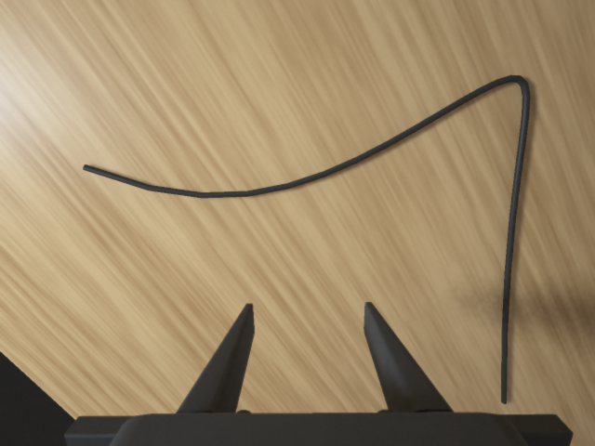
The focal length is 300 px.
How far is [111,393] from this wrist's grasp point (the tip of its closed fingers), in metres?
0.218

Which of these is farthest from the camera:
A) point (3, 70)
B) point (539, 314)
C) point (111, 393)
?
point (111, 393)

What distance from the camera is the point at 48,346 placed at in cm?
23.3

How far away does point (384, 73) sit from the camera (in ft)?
0.579

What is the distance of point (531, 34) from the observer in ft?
0.559

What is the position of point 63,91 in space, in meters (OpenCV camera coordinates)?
(-0.142, -0.080, 0.180)

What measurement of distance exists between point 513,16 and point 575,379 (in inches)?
10.87

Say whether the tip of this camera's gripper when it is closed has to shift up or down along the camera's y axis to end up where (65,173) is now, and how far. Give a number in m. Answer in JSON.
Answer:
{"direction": "up", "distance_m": 0.076}

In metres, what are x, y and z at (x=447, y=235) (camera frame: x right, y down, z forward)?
(0.104, 0.009, 0.206)

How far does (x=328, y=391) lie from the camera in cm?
24.5

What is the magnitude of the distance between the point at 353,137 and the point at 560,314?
20.7 cm

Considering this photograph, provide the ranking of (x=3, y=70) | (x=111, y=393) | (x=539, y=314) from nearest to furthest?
(x=3, y=70), (x=539, y=314), (x=111, y=393)

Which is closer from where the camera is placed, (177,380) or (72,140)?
(72,140)

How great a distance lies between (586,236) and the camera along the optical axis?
20.5cm

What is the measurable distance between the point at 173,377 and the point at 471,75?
30.4 centimetres

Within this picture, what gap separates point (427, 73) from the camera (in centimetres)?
17.6

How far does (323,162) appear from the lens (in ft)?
0.628

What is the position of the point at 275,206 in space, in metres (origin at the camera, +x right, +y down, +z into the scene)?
(-0.015, -0.011, 0.200)

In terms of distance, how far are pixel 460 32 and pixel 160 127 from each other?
0.187 meters

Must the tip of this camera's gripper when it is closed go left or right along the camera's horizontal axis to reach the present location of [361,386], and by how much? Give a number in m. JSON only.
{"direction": "right", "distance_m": 0.047}

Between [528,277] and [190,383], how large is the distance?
0.274 meters

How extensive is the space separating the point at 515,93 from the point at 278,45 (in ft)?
0.478

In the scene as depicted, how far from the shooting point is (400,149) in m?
0.189

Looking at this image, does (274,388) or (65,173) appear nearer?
(65,173)

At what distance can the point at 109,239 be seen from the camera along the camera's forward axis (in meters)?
0.207

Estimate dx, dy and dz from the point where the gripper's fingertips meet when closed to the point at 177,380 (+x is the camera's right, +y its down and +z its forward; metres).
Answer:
(-0.104, 0.085, 0.106)

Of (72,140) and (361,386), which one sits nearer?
(72,140)
